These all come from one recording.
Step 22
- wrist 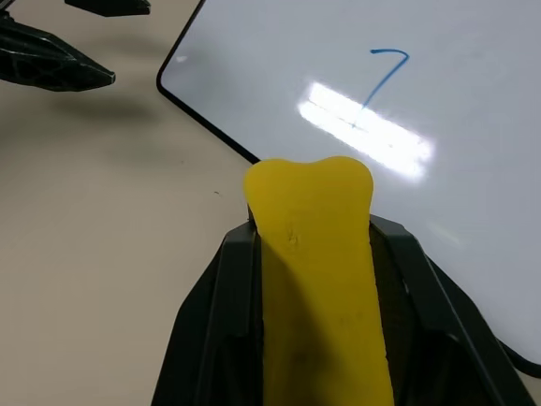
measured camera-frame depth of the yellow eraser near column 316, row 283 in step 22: 8 cm
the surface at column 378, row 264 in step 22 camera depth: 8 cm
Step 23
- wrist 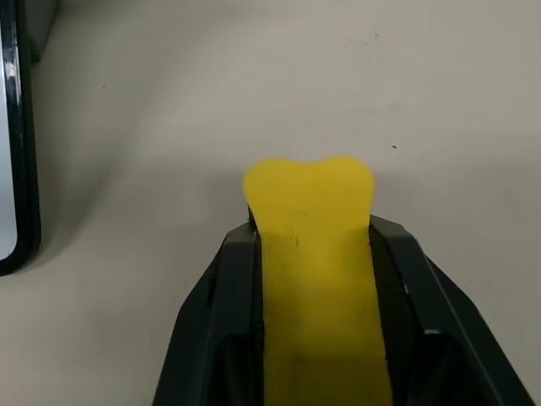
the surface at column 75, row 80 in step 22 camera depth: 16 cm
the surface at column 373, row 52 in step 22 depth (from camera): 17 cm
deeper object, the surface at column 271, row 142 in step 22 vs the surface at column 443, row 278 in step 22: The surface at column 271, row 142 in step 22
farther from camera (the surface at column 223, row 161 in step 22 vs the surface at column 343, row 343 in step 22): The surface at column 223, row 161 in step 22
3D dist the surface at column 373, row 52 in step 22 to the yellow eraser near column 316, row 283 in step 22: 13 cm
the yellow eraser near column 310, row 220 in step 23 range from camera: 9 cm
